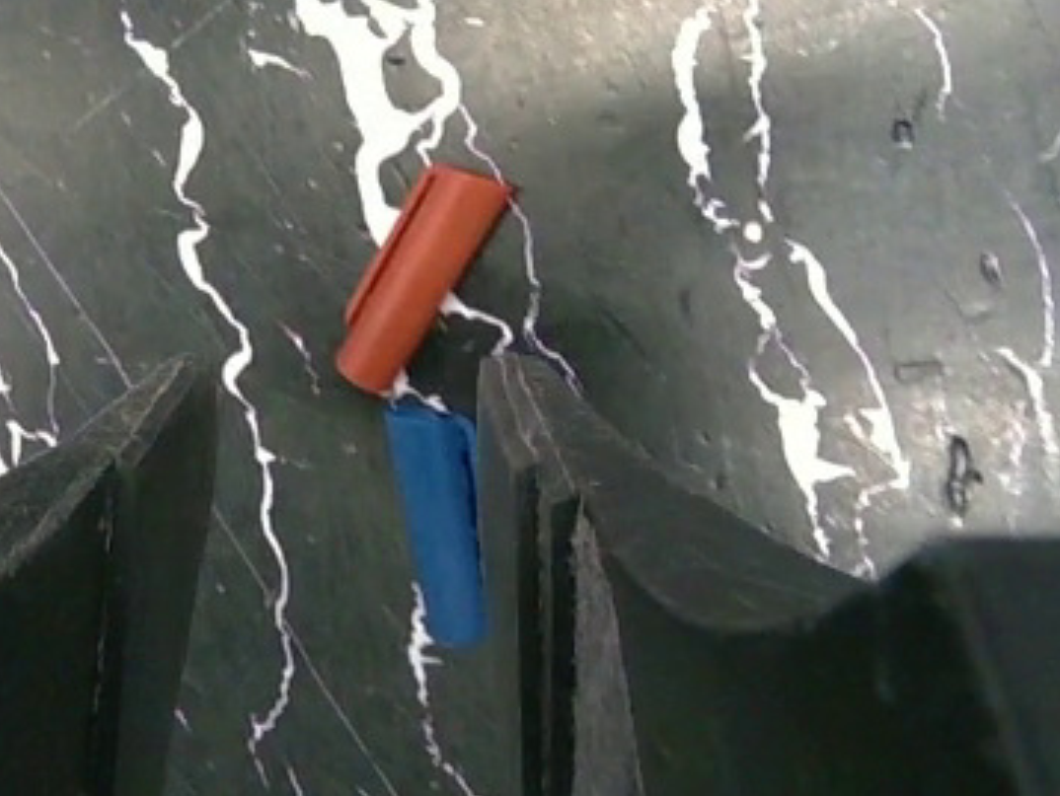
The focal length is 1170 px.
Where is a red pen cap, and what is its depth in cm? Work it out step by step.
Pixel: (454, 205)
Endpoints: (347, 377), (474, 173)
Apparent size = sqrt((474 - 347)^2 + (377 - 173)^2) = 240 px
True size: about 4.1 cm
Distance from the camera = focal length * true size / apparent size = 1170 * 4.1 / 240 = 20.0 cm
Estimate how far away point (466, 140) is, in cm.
19.7
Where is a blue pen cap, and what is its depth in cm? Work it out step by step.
Pixel: (436, 448)
Endpoints: (429, 408), (442, 644)
Apparent size = sqrt((442 - 429)^2 + (644 - 408)^2) = 236 px
True size: about 4.2 cm
Distance from the camera = focal length * true size / apparent size = 1170 * 4.2 / 236 = 20.8 cm
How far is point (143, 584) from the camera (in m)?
0.106
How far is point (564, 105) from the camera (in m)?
0.193
